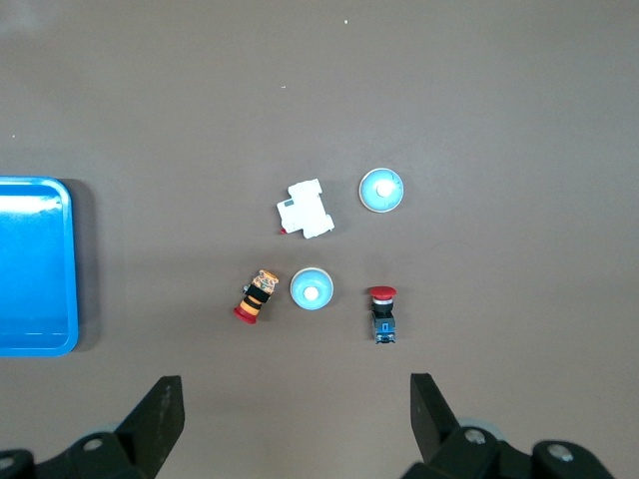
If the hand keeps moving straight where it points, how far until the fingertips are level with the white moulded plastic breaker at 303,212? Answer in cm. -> 38.6
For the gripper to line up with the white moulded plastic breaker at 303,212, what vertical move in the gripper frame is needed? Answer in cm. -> 5.6 up
